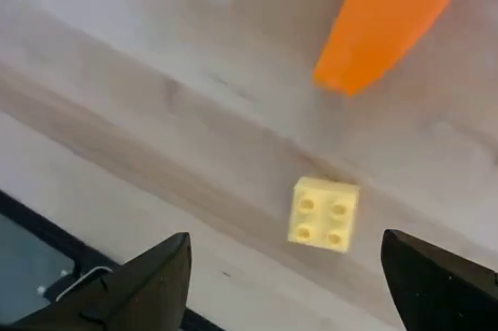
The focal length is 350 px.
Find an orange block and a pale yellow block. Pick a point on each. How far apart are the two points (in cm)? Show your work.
Orange block: at (381, 26), depth ~ 13.8 cm
Pale yellow block: at (325, 199), depth ~ 17.8 cm
Difference across the image ~ 7.0 cm
Depth difference = 17.8 - 13.8 = 4.0 cm
Straight-line distance = sqrt(difference across the image**2 + depth difference**2) = sqrt(7.0**2 + 4.0**2) = 8.1 cm
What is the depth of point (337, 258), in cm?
20.7
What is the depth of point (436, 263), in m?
0.081
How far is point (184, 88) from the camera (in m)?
0.202
